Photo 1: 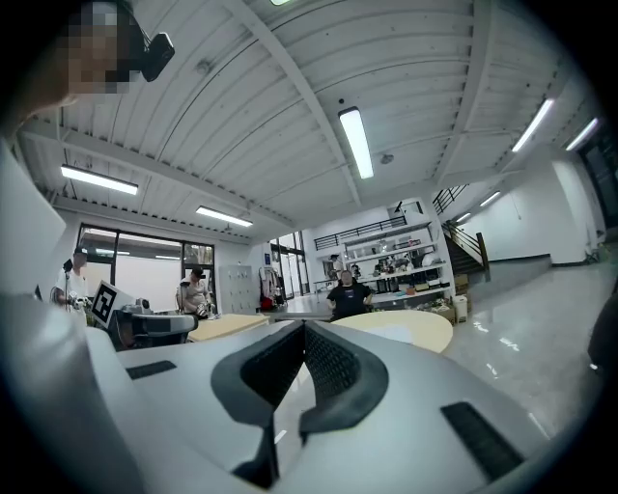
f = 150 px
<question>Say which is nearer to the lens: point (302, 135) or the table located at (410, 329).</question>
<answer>the table located at (410, 329)</answer>
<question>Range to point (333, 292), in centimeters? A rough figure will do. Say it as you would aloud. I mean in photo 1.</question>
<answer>two hundred thirty-eight centimetres</answer>
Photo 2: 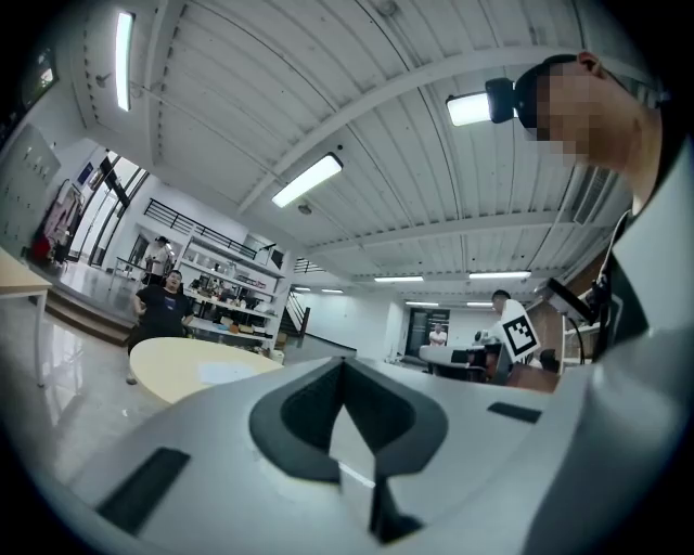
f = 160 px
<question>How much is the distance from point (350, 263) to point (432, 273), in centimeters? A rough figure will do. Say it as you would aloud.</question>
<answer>two hundred twenty-two centimetres</answer>
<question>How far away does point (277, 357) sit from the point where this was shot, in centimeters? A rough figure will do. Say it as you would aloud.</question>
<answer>two hundred fifty-two centimetres</answer>
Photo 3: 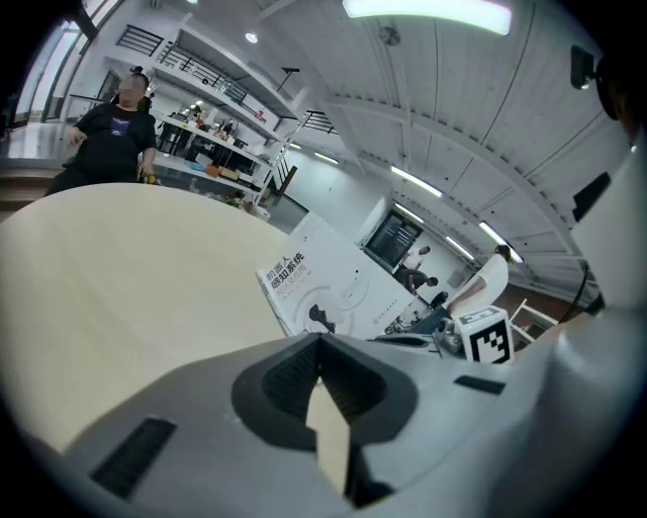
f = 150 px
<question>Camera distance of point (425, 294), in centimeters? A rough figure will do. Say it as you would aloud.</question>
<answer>five hundred fifteen centimetres</answer>
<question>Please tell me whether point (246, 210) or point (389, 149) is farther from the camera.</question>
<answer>point (389, 149)</answer>
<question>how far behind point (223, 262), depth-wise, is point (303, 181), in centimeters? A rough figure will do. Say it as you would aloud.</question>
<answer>five hundred four centimetres</answer>
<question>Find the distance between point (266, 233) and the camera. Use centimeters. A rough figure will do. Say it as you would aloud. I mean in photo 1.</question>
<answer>four hundred sixty-three centimetres</answer>
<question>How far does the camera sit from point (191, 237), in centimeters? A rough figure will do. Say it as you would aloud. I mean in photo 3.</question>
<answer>thirty centimetres</answer>
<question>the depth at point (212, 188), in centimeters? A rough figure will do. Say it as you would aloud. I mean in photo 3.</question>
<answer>one hundred ninety-five centimetres</answer>
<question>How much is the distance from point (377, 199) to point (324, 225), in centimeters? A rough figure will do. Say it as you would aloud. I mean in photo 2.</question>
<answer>one hundred twenty-eight centimetres</answer>
